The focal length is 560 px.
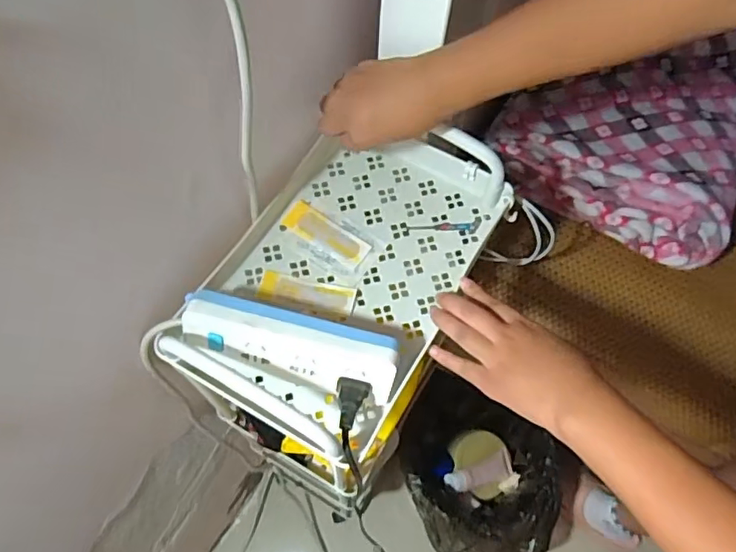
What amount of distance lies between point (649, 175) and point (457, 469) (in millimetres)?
608

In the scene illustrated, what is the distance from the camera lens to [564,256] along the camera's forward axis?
0.770 metres

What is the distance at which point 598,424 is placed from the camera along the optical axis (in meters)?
0.364

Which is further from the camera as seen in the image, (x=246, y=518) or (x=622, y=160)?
(x=246, y=518)

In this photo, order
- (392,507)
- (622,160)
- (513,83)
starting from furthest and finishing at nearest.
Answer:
(392,507)
(622,160)
(513,83)

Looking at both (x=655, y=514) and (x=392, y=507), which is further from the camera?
(x=392, y=507)

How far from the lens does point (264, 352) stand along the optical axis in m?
0.453

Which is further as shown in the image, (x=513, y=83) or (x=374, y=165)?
(x=374, y=165)

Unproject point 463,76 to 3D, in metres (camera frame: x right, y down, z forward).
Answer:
(0.071, -0.146, 0.413)

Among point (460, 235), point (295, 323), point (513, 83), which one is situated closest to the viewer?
point (513, 83)

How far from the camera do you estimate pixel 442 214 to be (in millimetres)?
568

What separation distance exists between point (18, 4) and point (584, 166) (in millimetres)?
647

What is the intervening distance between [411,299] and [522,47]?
24.0 centimetres

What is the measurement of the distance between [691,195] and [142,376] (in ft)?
2.177

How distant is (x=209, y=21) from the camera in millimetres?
367

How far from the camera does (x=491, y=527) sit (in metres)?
0.865

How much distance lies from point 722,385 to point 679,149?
320 millimetres

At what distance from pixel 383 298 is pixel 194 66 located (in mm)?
255

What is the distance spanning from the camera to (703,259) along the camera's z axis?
0.736 meters

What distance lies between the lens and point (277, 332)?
44.3 centimetres

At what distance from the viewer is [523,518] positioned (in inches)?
34.00

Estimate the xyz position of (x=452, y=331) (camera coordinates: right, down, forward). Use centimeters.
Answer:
(7.1, 4.7, 46.5)

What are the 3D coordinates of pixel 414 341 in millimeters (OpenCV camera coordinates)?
(43, 60, 506)
